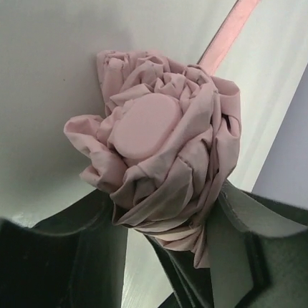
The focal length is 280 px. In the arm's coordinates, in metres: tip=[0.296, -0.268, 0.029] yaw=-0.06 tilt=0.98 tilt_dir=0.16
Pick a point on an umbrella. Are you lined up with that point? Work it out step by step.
Umbrella: pixel (154, 123)
Where the gripper would land if lowered straight down: (130, 147)
Gap right in the image: about -0.023 m (as if seen from straight overhead; perspective puts the point's pixel right of the landing spot)
Gap up in the image: about 0.049 m
Image right, in the arm's axes = (cos(yaw), sin(yaw)) = (cos(-0.06), sin(-0.06)) = (0.998, -0.060)
Image up, in the arm's axes = (-sin(yaw), cos(yaw)) = (0.060, 0.998)
Move = gap right * image right + gap up * image up = -0.023 * (0.998, -0.060) + 0.049 * (0.060, 0.998) = (-0.020, 0.050) m
Target = tip + move = (0.296, -0.268) + (-0.020, 0.050) = (0.276, -0.218) m
Length of the move = sqrt((-0.020)^2 + 0.050^2) = 0.054 m
Lined up (within 0.02 m)? 0.054 >= 0.02, so no
